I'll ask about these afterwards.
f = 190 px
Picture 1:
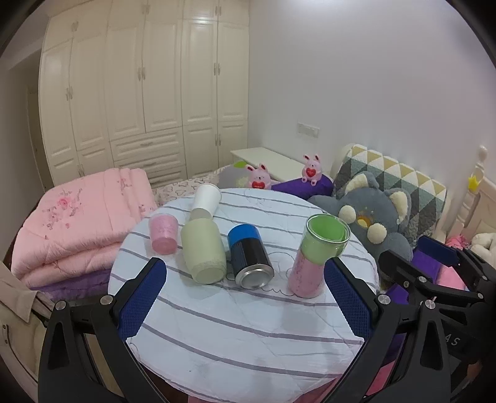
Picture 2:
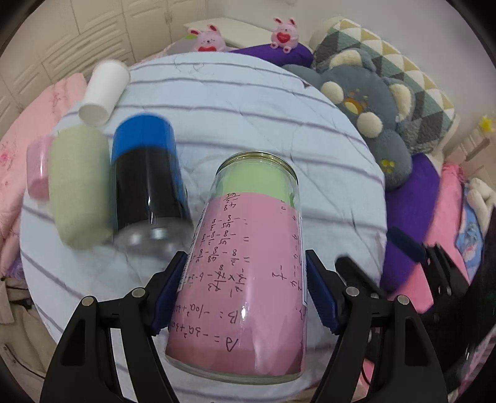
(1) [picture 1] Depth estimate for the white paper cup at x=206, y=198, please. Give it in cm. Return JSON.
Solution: {"result_cm": 45.8}
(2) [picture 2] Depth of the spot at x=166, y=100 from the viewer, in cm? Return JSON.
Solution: {"result_cm": 22.6}
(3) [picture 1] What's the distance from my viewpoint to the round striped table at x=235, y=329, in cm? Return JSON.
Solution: {"result_cm": 23.8}
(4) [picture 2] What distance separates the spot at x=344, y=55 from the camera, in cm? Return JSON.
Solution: {"result_cm": 49.3}
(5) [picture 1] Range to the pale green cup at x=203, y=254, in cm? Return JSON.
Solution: {"result_cm": 29.9}
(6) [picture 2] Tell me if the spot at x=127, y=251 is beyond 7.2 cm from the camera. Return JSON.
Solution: {"result": true}
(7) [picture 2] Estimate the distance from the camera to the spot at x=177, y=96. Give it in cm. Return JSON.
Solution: {"result_cm": 23.0}
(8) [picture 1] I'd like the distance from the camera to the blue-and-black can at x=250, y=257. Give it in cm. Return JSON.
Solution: {"result_cm": 29.4}
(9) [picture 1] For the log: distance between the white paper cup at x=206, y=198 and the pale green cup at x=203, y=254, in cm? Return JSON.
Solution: {"result_cm": 18.6}
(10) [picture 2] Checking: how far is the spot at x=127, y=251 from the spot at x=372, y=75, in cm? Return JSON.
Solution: {"result_cm": 82.4}
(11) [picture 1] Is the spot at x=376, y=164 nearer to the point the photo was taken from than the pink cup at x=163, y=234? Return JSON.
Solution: {"result": false}
